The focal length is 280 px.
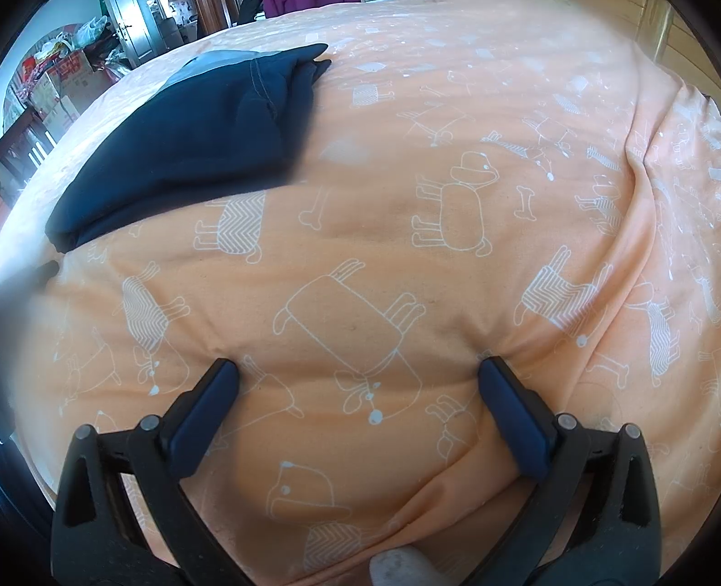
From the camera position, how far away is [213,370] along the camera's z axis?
92 mm

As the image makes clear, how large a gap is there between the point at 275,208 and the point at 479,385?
116mm

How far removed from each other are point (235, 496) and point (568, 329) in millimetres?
148

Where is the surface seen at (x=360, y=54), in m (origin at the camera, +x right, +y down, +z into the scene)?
(0.000, -0.311, 0.269)

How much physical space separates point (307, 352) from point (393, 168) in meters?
0.103

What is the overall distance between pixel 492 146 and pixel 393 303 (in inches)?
4.85

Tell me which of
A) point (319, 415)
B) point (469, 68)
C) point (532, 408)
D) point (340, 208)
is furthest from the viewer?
point (469, 68)

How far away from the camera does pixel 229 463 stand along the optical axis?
8.5 centimetres

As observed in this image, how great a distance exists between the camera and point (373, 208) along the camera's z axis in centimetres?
12.4

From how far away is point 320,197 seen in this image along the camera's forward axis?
12.5 centimetres

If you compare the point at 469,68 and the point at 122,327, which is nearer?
the point at 122,327

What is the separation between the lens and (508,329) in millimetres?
99

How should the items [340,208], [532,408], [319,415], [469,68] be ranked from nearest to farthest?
[532,408], [319,415], [340,208], [469,68]

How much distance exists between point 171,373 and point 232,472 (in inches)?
2.06

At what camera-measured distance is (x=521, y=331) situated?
9.7 cm

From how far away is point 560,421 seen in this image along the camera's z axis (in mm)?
62

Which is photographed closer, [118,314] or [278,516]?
[278,516]

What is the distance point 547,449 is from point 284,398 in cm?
9.0

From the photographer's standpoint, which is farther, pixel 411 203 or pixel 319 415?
pixel 411 203

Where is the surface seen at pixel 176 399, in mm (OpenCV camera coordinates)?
(-61, 36, 74)

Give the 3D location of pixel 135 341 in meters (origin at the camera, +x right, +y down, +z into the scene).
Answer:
(-0.111, 0.024, 0.104)

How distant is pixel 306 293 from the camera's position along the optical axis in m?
0.110

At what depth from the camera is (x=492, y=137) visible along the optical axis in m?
0.151
